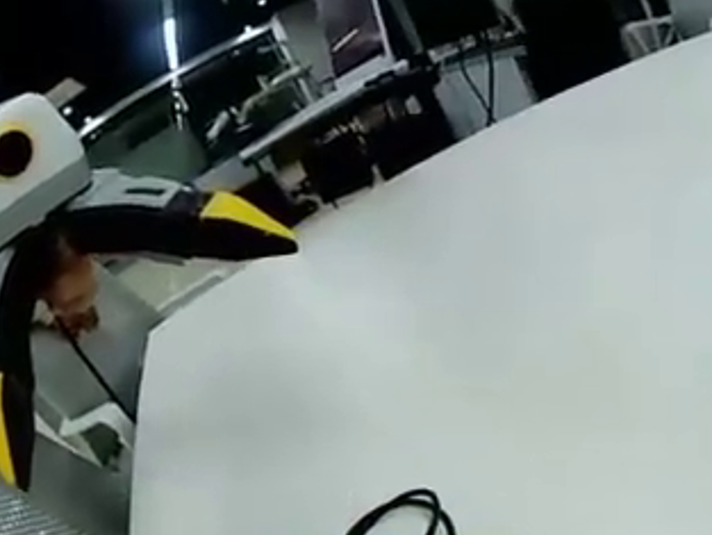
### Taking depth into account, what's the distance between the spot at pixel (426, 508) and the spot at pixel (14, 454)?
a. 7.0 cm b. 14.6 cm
b

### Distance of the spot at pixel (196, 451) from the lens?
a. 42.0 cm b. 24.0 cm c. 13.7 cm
b

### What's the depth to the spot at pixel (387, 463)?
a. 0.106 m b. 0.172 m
b

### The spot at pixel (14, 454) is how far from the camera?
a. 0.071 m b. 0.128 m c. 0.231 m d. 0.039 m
b

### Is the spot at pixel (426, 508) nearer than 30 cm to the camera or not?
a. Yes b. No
a

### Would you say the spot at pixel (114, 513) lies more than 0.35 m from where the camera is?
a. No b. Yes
a

